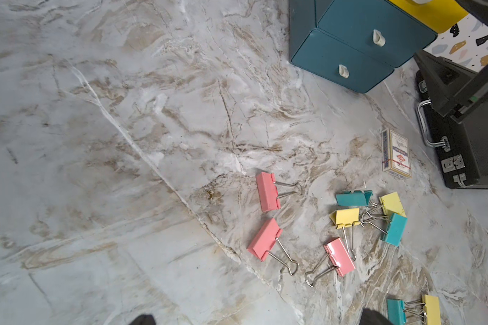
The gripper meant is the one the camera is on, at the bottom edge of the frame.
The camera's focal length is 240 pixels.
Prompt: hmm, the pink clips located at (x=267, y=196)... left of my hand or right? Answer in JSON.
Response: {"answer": "right"}

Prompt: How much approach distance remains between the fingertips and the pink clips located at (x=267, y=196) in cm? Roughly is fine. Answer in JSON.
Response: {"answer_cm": 23}

